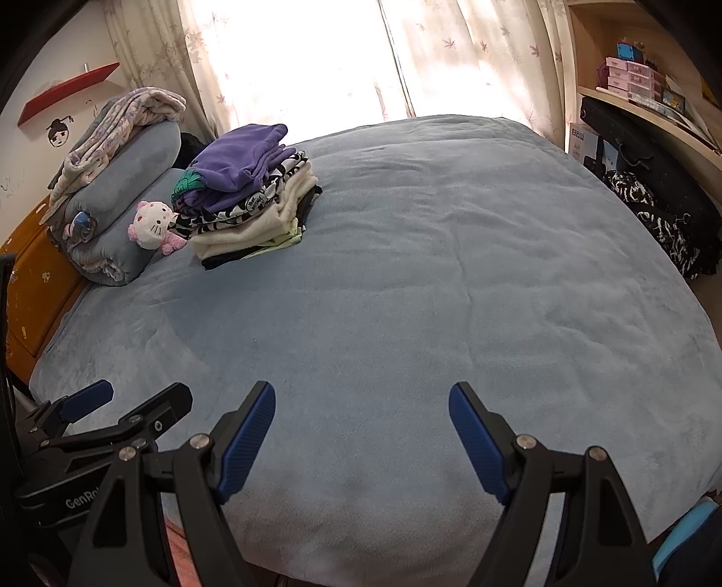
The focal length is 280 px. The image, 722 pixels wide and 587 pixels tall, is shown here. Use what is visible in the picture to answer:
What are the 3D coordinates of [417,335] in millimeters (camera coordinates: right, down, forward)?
(65, 30, 322)

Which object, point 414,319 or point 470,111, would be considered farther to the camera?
point 470,111

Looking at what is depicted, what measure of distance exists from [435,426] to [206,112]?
1.600 metres

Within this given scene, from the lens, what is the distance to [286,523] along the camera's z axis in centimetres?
19.8

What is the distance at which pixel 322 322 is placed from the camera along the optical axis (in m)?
0.367

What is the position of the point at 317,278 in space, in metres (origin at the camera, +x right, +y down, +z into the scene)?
(-0.071, -0.050, 0.432)

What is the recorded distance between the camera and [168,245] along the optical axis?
0.672 metres

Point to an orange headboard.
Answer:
[32,280]

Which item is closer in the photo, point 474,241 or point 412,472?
point 412,472

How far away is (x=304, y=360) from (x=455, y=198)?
0.442 m

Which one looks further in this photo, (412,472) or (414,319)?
(414,319)

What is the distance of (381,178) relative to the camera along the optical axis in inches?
25.44

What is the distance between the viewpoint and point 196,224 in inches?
18.56

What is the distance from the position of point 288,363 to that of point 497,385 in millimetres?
243

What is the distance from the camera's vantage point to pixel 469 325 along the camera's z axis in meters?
0.316

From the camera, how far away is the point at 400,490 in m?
0.207

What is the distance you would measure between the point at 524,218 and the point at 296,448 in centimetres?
52.8

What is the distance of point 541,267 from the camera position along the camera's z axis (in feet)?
1.134
